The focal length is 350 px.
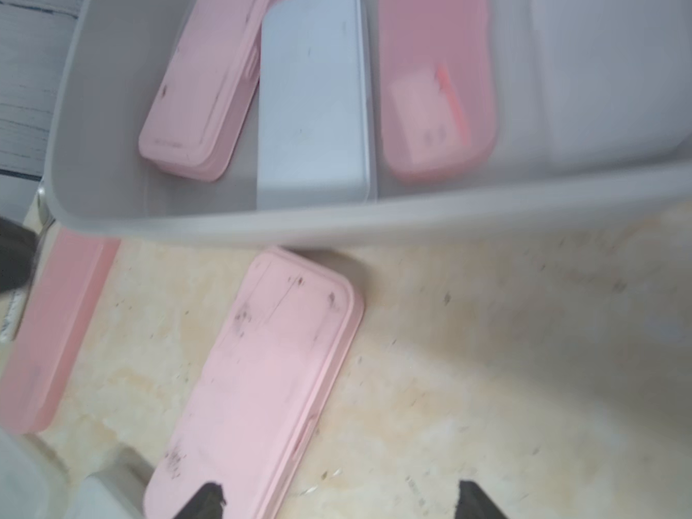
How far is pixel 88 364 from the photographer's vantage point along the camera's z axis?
31.7 centimetres

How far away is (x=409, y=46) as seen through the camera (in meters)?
0.27

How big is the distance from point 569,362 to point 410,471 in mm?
106

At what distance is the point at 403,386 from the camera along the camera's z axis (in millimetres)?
211

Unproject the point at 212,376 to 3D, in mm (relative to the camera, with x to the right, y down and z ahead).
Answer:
(-92, 76, 231)

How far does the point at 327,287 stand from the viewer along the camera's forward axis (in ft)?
0.71

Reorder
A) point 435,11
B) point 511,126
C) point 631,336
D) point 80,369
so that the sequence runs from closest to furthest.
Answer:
point 631,336 → point 511,126 → point 435,11 → point 80,369

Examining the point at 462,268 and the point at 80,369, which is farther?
the point at 80,369

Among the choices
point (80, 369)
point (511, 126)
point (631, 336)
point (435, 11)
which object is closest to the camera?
point (631, 336)

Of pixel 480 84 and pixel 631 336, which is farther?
pixel 480 84

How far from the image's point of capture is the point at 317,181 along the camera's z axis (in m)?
0.25

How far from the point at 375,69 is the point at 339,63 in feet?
0.09

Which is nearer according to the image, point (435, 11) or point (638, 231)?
point (638, 231)

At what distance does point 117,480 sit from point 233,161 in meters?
0.26

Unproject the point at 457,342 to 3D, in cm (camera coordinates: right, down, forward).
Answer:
(6.8, 4.8, 20.8)

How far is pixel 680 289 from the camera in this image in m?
0.18

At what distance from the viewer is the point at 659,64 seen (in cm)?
19.8

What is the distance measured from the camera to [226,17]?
0.32 m

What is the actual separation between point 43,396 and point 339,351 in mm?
304

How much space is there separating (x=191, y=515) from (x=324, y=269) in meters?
0.16

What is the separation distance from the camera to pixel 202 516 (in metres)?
0.07

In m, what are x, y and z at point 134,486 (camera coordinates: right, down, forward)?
(-0.159, 0.159, 0.245)

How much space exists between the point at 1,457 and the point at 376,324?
383 millimetres
